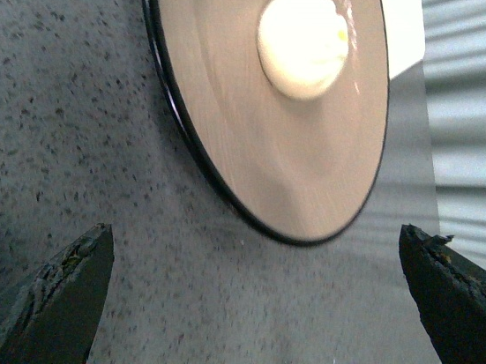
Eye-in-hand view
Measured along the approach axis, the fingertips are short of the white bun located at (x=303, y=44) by 100 mm.
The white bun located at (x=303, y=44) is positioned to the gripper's right.
